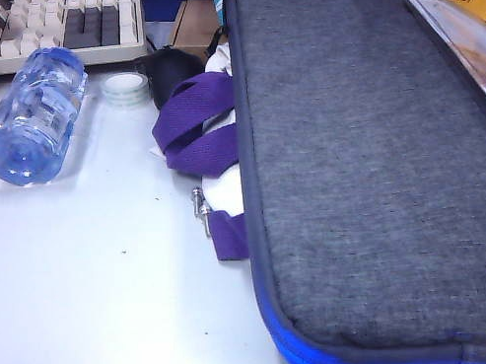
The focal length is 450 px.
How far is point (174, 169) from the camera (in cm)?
36.1
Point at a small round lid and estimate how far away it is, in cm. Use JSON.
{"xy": [127, 88], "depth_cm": 44.2}
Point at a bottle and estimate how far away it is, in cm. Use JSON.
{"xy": [35, 115], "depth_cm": 33.0}
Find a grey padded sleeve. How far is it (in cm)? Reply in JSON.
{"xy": [392, 160], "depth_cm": 25.3}
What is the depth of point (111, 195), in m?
0.34
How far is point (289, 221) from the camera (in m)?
0.22
